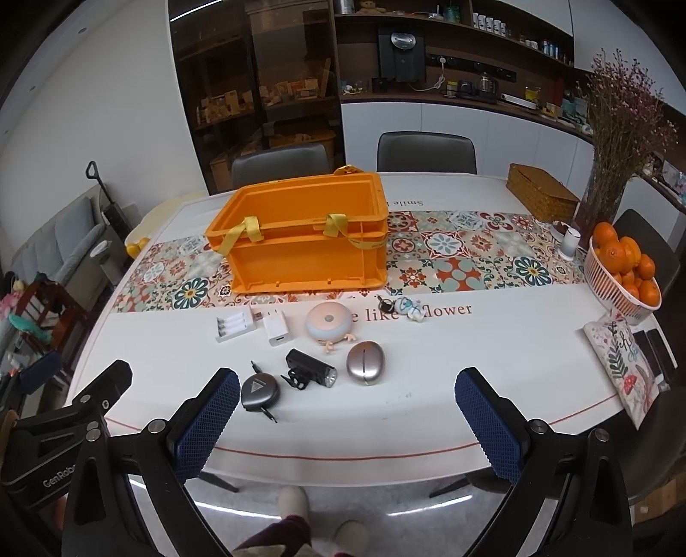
From the camera's viewpoint, the closer of the spot at pixel (386, 170) and the spot at pixel (160, 479) is the spot at pixel (160, 479).
The distance between the lens and the spot at pixel (124, 251) is 156 cm.
Seen from the camera, the spot at pixel (364, 310) lies at a depth of 44 cm.
The distance from the camera to the spot at pixel (297, 404) comes out to 33 cm.
Taking depth into account, the spot at pixel (297, 404) and the spot at pixel (431, 393) are 18 cm apart.
The range from the camera to the spot at pixel (431, 393) is 33 cm.
From the viewpoint of this photo, the spot at pixel (424, 182) is 79 cm away.
The 3D distance between the spot at pixel (364, 310) and the spot at pixel (124, 251) comes to 219 cm.
